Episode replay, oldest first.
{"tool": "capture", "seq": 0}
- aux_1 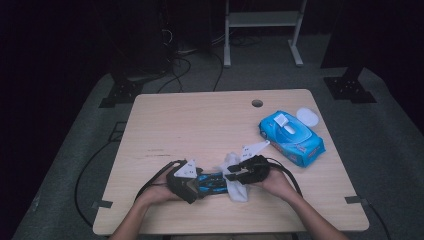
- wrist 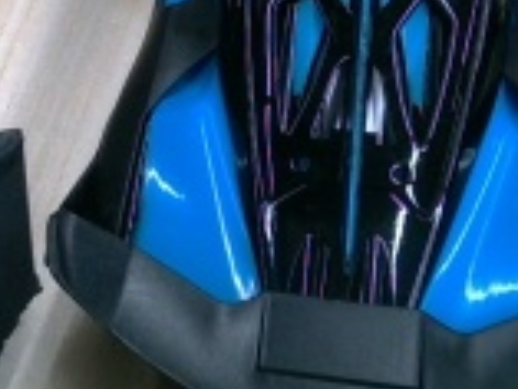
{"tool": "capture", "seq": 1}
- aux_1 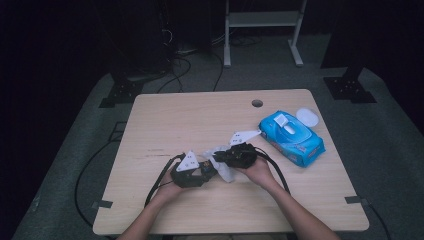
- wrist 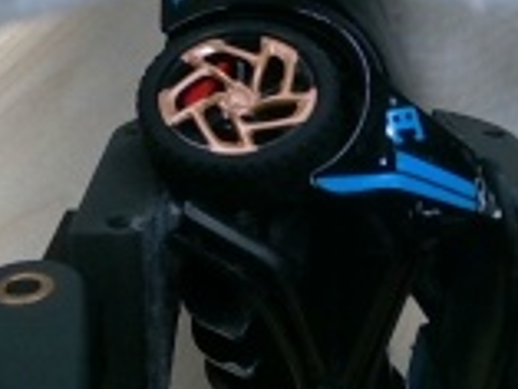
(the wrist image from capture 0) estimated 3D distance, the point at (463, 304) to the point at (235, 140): 1.3in
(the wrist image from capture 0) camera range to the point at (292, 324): 2.7in
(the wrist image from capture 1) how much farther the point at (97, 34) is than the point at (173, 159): 3.9in
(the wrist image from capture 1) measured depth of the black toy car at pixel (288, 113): 3.1in
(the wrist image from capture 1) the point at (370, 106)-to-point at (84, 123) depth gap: 3.1in
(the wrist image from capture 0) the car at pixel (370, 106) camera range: 3.6in
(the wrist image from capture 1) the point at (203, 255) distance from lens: 3.1in
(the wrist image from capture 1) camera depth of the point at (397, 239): 3.2in
